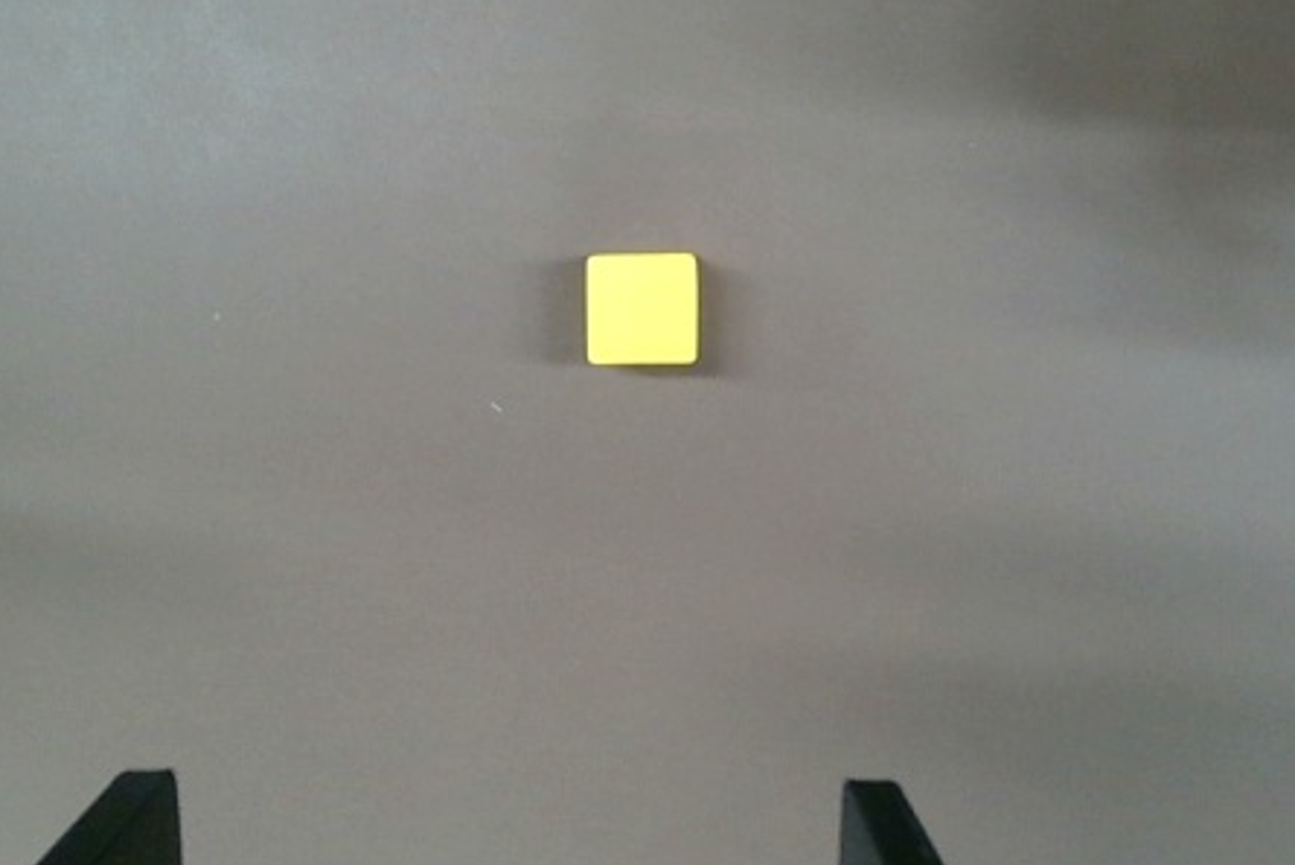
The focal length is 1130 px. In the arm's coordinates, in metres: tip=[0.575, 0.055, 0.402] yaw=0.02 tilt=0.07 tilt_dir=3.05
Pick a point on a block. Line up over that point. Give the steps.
Block: pixel (641, 292)
Where the gripper would land: (626, 429)
Error right in the image ≈ 0.009 m
Error up in the image ≈ 0.069 m
Image right, in the arm's axes = (cos(yaw), sin(yaw)) = (cos(0.02), sin(0.02)) = (1.000, 0.020)
Image up, in the arm's axes = (-sin(yaw), cos(yaw)) = (-0.020, 1.000)
Move = error right × image right + error up × image up = 0.009 × (1.000, 0.020) + 0.069 × (-0.020, 1.000) = (0.008, 0.069) m
New position = tip + move = (0.575, 0.055) + (0.008, 0.069) = (0.583, 0.124) m
Length of the move = √(0.008² + 0.069²) = 0.069 m
Already lined up (within 0.02 m)? 0.069 ≥ 0.02, so no
